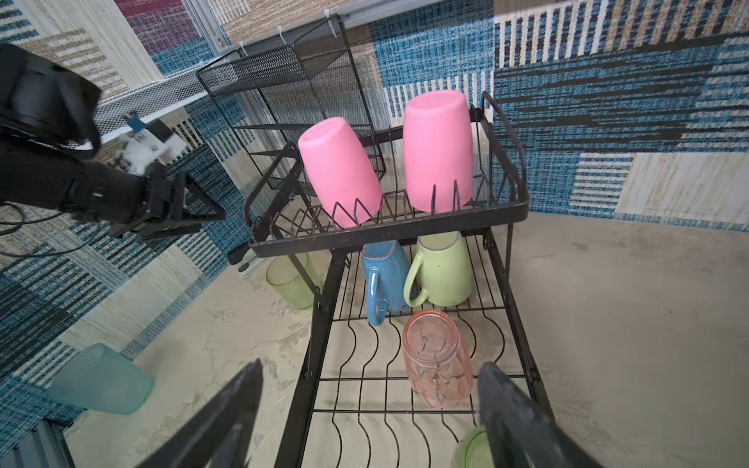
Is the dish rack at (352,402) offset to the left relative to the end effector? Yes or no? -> Yes
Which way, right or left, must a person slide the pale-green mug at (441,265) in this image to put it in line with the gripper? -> left
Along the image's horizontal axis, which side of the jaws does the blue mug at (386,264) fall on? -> right
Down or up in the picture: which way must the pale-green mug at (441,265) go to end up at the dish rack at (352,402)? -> down
